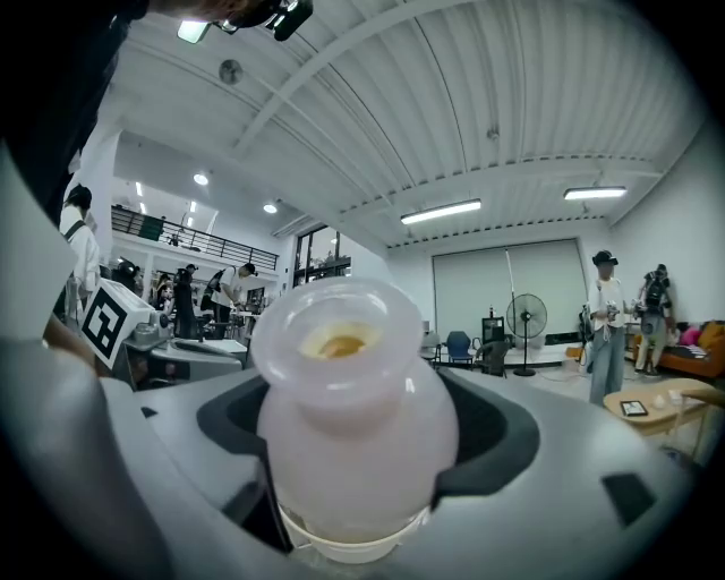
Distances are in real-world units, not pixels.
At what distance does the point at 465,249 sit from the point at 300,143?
359.7 cm

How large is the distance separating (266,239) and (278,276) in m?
1.93

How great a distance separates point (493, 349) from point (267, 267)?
863.5 cm

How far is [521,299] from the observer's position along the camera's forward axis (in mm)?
2375

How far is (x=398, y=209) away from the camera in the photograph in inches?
107.06

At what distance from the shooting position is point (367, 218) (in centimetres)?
305.1

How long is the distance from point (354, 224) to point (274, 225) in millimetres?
6452

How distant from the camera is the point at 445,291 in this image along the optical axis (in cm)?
367.7

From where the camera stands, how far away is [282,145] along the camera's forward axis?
1488mm

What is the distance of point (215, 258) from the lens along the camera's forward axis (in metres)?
5.50

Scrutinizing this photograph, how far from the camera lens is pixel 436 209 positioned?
2.15 m

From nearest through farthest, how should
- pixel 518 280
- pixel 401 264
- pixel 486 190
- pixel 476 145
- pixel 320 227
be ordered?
pixel 476 145, pixel 486 190, pixel 518 280, pixel 401 264, pixel 320 227

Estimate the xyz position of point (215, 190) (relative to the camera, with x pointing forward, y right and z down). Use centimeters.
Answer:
(467.9, -553.0, -360.9)

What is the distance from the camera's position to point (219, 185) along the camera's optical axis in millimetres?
4451

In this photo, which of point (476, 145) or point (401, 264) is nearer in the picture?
point (476, 145)

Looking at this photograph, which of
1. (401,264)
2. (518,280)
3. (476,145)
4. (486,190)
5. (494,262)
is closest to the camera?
(476,145)

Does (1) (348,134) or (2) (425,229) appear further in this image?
(2) (425,229)

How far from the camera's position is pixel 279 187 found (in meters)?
1.88

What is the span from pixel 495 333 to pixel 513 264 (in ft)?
5.22

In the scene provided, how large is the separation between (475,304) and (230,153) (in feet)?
15.33

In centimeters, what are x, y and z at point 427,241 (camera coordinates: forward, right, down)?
(388.8, 153.5, -109.2)

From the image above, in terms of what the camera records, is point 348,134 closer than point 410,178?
Yes

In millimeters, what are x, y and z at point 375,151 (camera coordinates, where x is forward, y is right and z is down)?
(1631, 134, -1541)
